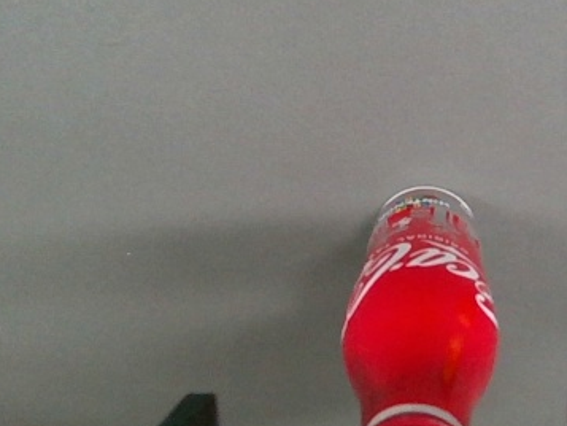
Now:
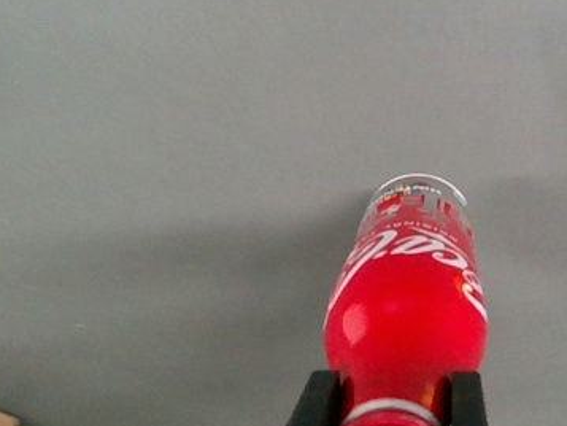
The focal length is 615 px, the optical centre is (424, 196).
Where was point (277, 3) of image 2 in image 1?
out of view
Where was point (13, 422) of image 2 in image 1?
out of view
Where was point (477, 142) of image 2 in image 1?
[482, 90]
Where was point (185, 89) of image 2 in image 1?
[112, 28]
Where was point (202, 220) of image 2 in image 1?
[140, 193]
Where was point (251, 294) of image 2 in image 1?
[205, 286]
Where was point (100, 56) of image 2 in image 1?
out of view
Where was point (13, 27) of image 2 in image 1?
out of view
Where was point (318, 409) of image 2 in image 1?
on the gripper
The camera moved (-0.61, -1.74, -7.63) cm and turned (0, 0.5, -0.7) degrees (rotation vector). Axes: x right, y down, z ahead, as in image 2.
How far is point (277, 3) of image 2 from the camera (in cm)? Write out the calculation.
In image 1: out of view, so can't triangulate
Depth by eye: about 34.7 cm
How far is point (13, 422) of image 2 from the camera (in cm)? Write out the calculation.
In image 1: out of view, so can't triangulate
Depth by eye: about 40.0 cm
